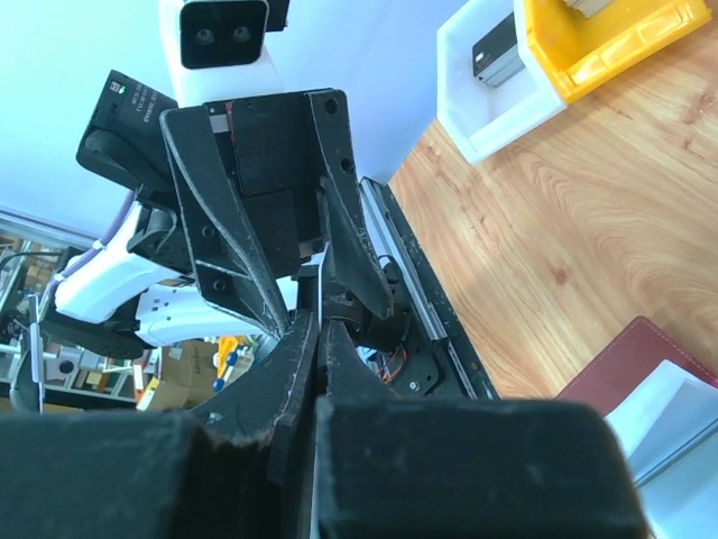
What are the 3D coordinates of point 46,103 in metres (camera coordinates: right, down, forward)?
(-0.420, -0.222, 0.624)

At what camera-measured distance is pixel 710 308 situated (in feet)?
1.10

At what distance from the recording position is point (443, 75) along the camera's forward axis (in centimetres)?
56.2

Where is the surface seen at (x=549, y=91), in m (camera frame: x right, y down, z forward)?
(0.180, -0.168, 0.459)

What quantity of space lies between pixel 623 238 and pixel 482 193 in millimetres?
186

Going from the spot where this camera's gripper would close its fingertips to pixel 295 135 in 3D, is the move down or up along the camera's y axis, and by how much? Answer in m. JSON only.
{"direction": "up", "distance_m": 0.089}

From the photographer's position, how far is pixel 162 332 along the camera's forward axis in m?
0.53

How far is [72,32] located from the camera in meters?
0.57

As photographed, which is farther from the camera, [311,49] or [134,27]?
[311,49]

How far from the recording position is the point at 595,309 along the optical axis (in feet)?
1.33

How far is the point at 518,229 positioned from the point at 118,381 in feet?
15.31

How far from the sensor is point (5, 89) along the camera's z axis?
23.63 inches

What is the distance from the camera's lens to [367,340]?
555 mm

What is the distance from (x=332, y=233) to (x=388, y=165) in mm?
580

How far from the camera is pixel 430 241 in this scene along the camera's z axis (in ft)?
2.03

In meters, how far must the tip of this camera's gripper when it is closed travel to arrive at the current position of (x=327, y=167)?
0.12

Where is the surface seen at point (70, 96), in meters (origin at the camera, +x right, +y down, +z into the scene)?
(-0.386, -0.232, 0.622)

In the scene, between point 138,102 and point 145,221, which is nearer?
point 138,102

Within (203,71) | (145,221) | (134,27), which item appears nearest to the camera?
(203,71)

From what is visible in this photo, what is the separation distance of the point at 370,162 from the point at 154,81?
34.5 centimetres

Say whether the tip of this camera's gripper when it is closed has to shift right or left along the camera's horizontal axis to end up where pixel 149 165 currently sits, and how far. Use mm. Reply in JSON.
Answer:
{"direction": "left", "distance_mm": 124}

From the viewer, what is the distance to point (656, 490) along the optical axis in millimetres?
321

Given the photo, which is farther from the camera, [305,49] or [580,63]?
[305,49]

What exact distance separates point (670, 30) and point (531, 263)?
0.22 metres

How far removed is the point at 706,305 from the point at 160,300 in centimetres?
50.2

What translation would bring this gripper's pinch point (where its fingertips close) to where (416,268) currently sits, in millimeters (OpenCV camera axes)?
(86, -18, 478)

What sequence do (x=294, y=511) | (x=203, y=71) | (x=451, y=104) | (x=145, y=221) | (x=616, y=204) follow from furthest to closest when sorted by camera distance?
(x=451, y=104) → (x=616, y=204) → (x=145, y=221) → (x=203, y=71) → (x=294, y=511)
